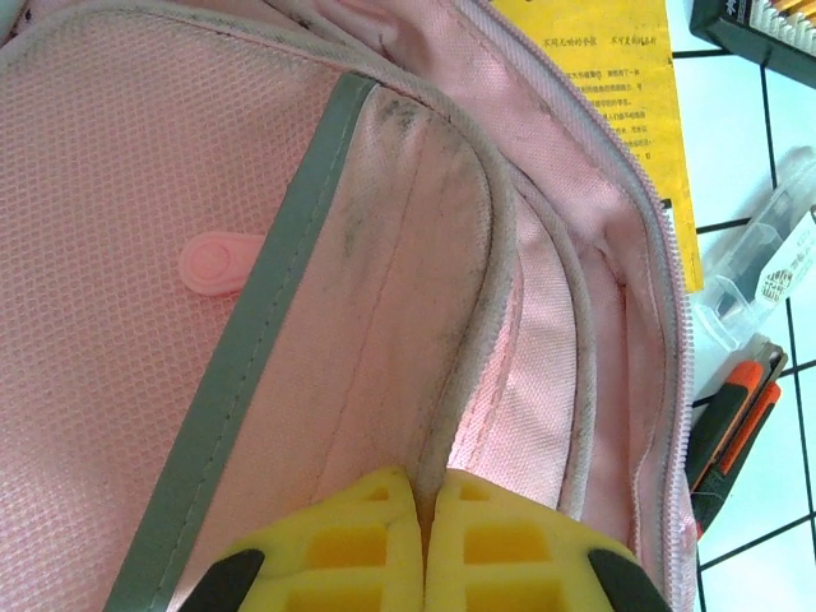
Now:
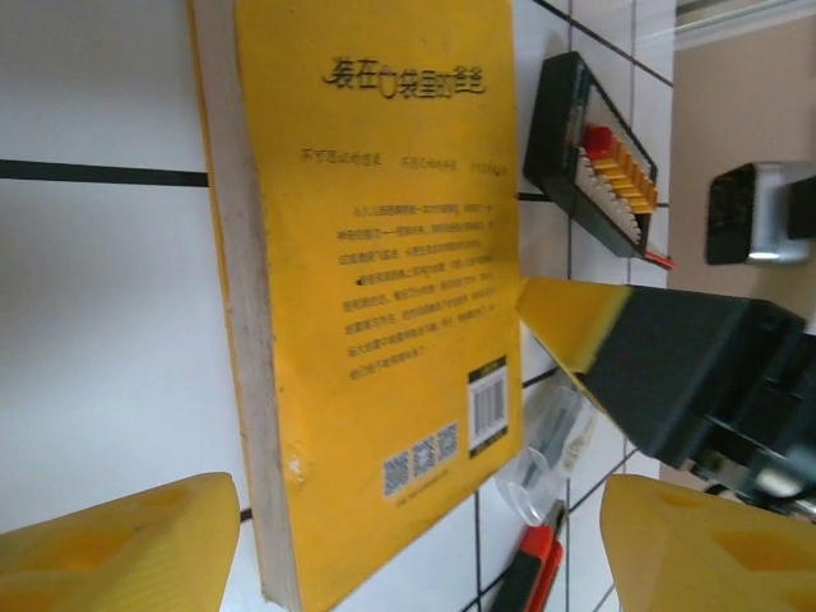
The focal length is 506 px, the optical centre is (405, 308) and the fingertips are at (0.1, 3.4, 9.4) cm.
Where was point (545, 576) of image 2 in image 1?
[756, 408]
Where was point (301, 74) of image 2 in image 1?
out of view
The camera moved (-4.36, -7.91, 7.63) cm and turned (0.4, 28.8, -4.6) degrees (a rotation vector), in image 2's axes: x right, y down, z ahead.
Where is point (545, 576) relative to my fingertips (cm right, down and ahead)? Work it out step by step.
In image 1: (756, 408)
Lens distortion: small
With the camera's turn undone = (756, 408) rotated by (-0.4, -28.8, 4.6) degrees = (451, 408)
Parallax in y = 408 - 576 = -168 px
Pixels from centre = 408 - 308 = 100 px
Depth = (focal length * move down - pixels from centre * move ahead) / parallax = (506 * (-7.91) - 100 * 7.63) / (-168) = (-4002.46 - 763) / (-168) = -4765.46 / (-168) = 28.4 cm
Right of the camera ~ 7.9 cm
Down from the camera ~ 15.3 cm
From the fingertips = (right, down, depth) - fingertips = (7.9, 15.3, 28.4) - (0.1, 3.4, 9.4) = (7.8, 11.9, 19.0) cm
Is that point where the fingertips would close? no
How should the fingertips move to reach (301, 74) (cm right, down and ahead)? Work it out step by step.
In image 1: out of view, so can't triangulate
Depth ~ 13.6 cm
Right of the camera = (x - centre x) * depth / focal length = (301 - 405) * 13.6 / 506 = -2.8 cm
Down from the camera = (y - centre y) * depth / focal length = (74 - 308) * 13.6 / 506 = -6.3 cm
From the fingertips = (right, down, depth) - fingertips = (-2.8, -6.3, 13.6) - (0.1, 3.4, 9.4) = (-2.9, -9.7, 4.2) cm
Is that point where the fingertips would close? no
